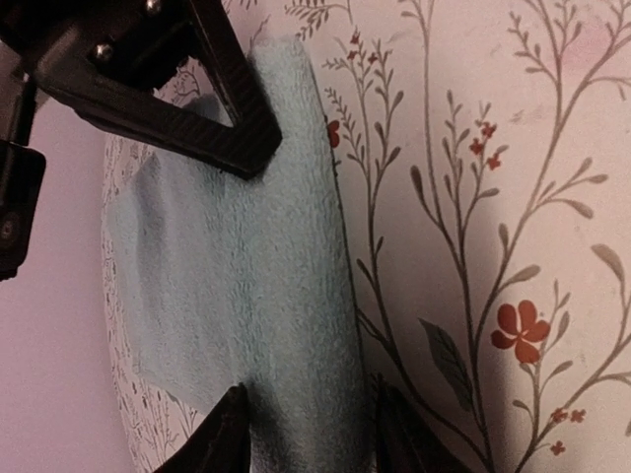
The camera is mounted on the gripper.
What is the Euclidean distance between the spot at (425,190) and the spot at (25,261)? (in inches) 21.3
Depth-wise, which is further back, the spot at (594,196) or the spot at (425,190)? spot at (425,190)
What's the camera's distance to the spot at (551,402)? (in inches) 2.4
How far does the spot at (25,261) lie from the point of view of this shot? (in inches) 14.6
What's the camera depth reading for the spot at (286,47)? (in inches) 4.4
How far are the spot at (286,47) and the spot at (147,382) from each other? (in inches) 12.2
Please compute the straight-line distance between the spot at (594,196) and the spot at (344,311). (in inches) 2.9
